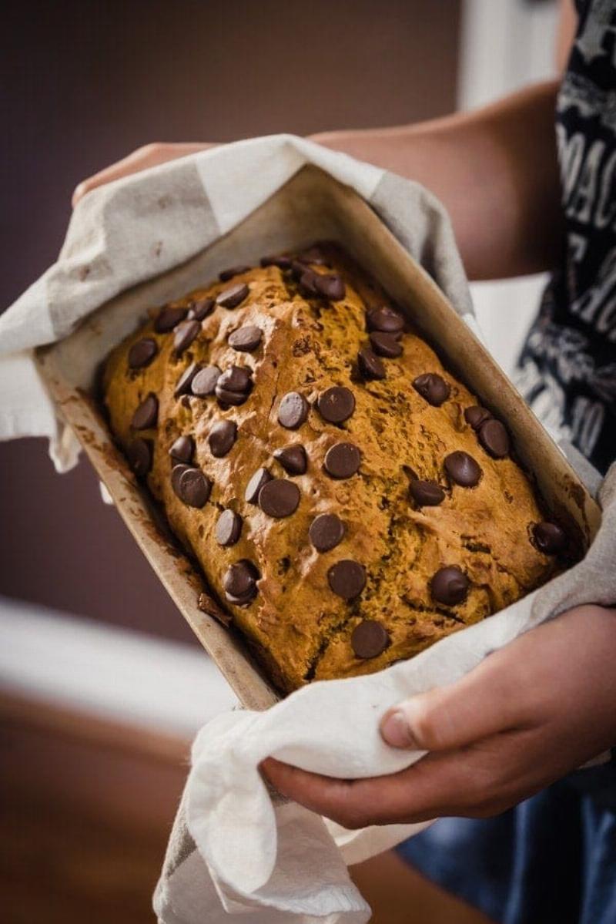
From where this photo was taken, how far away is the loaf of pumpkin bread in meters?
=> 0.483 meters
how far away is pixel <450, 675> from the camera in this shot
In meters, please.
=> 0.455 meters
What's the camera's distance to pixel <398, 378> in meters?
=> 0.512 meters
